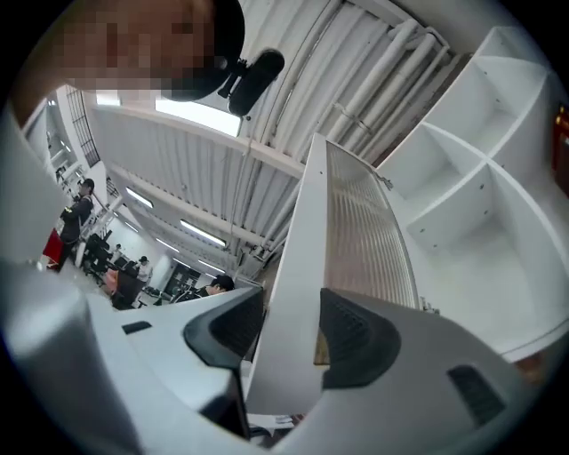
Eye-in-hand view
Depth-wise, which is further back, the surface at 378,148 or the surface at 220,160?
I'd go with the surface at 220,160.
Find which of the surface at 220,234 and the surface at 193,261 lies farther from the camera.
The farther one is the surface at 193,261.
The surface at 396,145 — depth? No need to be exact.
Maybe 0.8 m.
